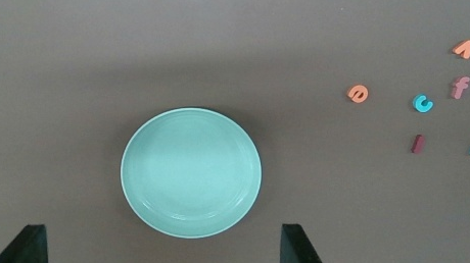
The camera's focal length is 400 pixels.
Only counting the approach direction, the green plate at (190, 163) is forward of the fingertip plane by 40 centimeters.
Laterally, the green plate at (190, 163) lies away from the gripper tips by 1 centimeter to the right.
